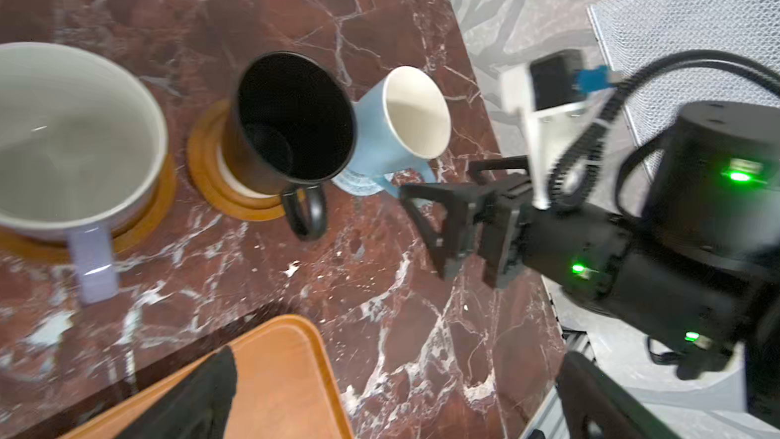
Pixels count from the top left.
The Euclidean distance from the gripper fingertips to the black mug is 255 mm.
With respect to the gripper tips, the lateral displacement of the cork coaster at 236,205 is 133 mm left.
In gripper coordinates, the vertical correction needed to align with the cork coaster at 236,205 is 58 mm down.
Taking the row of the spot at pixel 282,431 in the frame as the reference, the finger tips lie above it.
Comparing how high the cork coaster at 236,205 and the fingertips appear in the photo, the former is higher.
